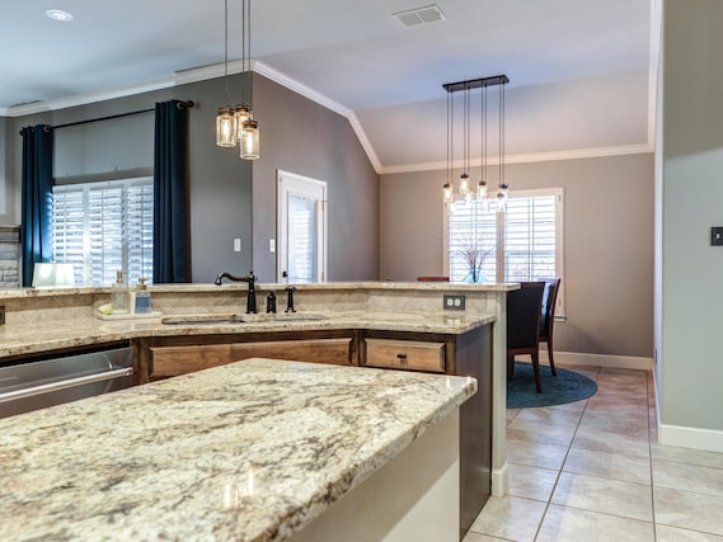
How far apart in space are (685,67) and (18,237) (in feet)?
21.3

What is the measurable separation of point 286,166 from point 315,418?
4.33 meters

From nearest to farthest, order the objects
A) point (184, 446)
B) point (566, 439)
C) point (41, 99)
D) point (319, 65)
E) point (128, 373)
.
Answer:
1. point (184, 446)
2. point (128, 373)
3. point (566, 439)
4. point (319, 65)
5. point (41, 99)

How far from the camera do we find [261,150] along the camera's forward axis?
4.70m

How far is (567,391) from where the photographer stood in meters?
4.81

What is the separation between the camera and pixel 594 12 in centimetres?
367

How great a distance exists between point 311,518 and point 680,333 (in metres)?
3.33

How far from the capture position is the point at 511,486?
110 inches

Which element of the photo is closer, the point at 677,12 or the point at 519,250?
the point at 677,12

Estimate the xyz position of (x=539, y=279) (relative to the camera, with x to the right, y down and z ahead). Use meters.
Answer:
(2.08, 0.10, 6.20)

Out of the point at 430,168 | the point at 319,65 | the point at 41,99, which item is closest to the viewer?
the point at 319,65

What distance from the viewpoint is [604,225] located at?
5.98 meters

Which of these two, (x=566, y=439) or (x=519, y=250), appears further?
(x=519, y=250)

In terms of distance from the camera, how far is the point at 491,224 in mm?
6502

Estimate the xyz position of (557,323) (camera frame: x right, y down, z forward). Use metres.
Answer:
(2.29, 0.61, 6.22)

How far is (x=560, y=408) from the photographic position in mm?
4276

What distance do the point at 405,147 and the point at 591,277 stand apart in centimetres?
268

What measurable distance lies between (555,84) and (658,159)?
144cm

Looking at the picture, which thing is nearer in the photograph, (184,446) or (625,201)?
(184,446)

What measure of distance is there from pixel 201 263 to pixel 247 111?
2.57 metres

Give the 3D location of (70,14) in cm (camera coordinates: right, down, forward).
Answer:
(-208, -183, 381)

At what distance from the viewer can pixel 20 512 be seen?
59cm

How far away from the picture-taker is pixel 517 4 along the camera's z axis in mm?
3576
